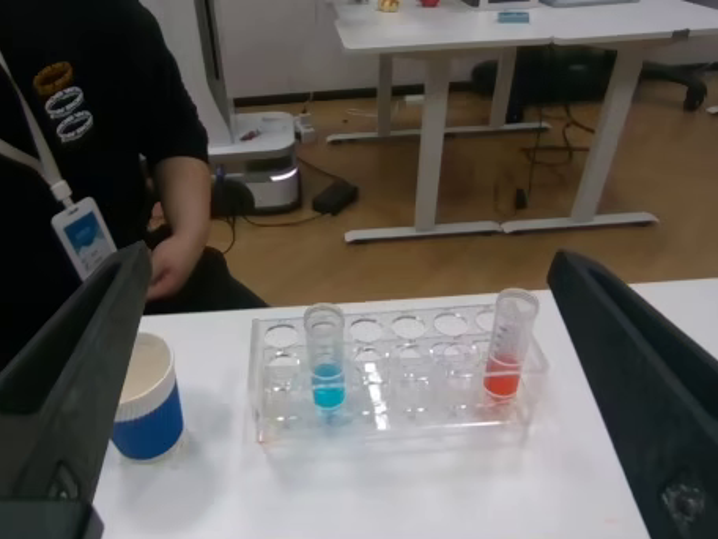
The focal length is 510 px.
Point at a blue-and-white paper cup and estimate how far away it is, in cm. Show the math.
Position in the image: (148, 426)
Endpoints: (140, 459), (168, 347)
Size in the image = sqrt((168 - 140)**2 + (459 - 347)**2) = 115 px
Physical size ~ 9.5 cm
Depth = focal length * physical size / size in the image = 510 * 9.5 / 115 = 42.1 cm
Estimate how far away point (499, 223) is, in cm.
193.8
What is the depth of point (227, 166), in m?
2.030
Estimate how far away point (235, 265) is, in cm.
186.0
